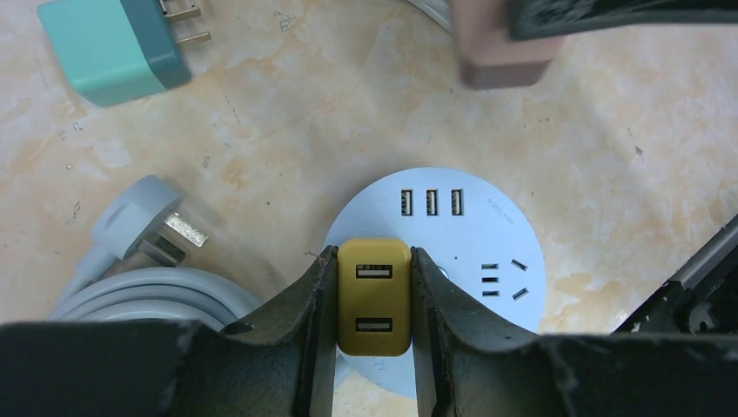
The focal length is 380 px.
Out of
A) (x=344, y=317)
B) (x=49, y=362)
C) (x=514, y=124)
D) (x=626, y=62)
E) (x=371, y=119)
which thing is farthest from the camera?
(x=626, y=62)

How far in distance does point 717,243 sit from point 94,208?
39.1cm

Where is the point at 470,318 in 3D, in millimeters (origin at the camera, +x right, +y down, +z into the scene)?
(20, 24, 81)

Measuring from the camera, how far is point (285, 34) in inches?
7.98

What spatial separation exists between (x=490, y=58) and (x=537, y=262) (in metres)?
0.11

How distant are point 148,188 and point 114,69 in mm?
53

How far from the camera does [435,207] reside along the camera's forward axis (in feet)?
0.58

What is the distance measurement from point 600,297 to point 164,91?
0.922 ft

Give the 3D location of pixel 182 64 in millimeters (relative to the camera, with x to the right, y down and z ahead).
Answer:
(-88, -66, 170)

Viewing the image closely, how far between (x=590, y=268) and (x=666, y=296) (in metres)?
0.06

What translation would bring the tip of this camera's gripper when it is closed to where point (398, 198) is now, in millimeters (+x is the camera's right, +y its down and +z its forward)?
(11, -24, 27)

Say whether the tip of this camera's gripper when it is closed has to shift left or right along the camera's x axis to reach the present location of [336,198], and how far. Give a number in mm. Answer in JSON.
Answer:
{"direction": "left", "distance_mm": 21}

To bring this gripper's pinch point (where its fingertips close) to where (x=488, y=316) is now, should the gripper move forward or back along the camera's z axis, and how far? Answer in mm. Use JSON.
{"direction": "back", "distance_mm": 68}

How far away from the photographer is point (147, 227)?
0.513 feet

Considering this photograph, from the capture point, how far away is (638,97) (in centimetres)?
26.1

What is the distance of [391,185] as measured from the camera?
177 mm

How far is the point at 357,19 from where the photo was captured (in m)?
0.21

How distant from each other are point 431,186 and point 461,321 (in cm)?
10.4

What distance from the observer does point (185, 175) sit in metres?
0.18

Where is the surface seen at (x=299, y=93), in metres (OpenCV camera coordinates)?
(-0.041, -0.062, 0.202)

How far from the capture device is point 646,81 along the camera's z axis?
0.26 metres

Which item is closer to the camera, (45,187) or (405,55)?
(45,187)

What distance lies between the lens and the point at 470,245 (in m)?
0.17

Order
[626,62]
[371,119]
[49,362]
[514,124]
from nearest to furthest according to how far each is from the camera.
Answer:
1. [49,362]
2. [371,119]
3. [514,124]
4. [626,62]

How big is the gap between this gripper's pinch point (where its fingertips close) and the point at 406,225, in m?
0.03

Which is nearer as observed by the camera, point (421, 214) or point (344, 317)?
point (344, 317)

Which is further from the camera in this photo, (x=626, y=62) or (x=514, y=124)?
(x=626, y=62)
